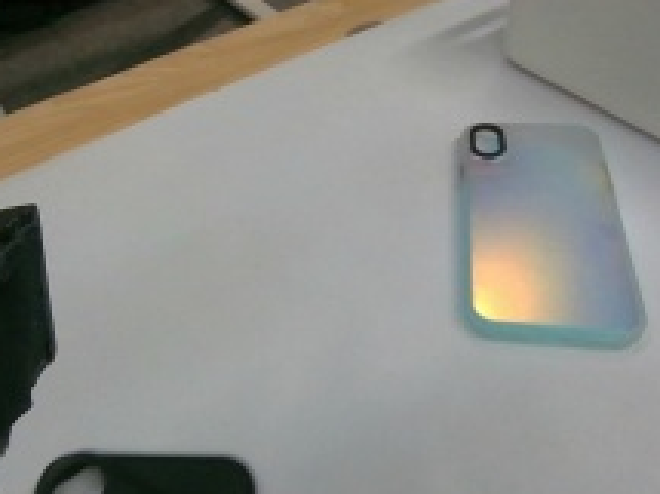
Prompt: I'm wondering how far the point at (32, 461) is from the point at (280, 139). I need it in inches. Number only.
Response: 8.5

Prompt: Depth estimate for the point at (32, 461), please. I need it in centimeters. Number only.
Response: 25.2

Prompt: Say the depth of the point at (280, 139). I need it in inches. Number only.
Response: 15.3

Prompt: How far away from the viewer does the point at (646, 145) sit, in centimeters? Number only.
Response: 37.6

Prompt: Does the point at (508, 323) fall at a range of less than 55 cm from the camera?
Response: yes

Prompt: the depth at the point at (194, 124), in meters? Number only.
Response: 0.400

